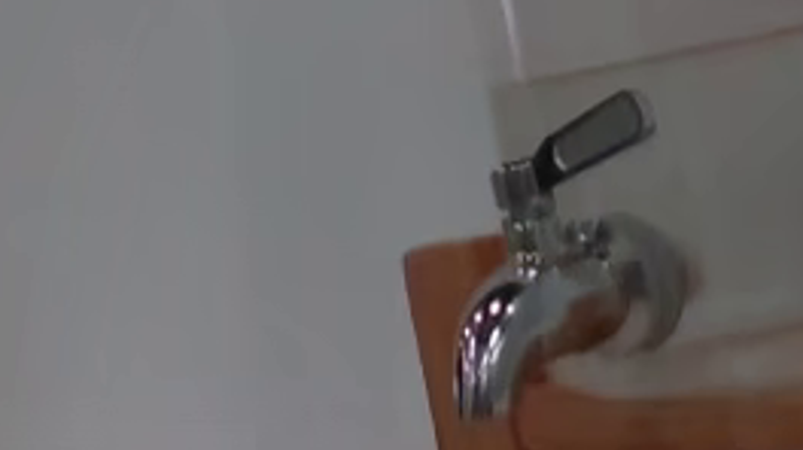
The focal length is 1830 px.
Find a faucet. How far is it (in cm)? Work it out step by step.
Pixel: (582, 281)
Edges: (510, 161), (593, 347)
Span in pixels = √((593 − 510)² + (347 − 161)²) = 204 px
True span ≈ 4.6 cm
Depth = focal length × true span ÷ span in pixels = 1830 × 4.6 ÷ 204 = 41.3 cm
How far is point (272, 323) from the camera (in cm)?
77.4
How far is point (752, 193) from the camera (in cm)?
42.1
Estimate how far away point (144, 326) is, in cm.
83.0
